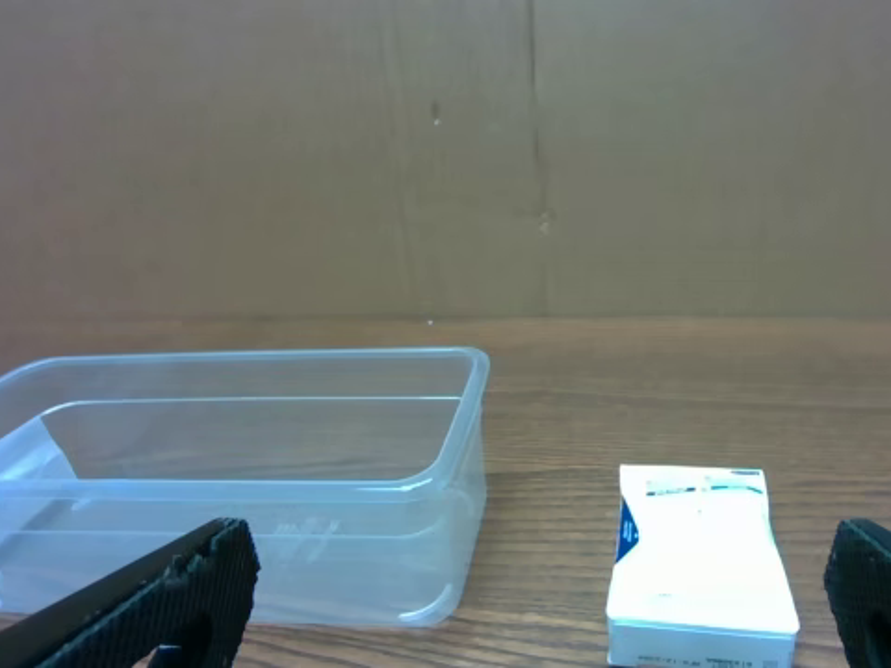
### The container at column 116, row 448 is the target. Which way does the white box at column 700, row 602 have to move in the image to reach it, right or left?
left

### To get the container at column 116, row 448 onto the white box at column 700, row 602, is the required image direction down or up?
down

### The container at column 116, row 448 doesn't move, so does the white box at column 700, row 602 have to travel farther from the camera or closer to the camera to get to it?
farther

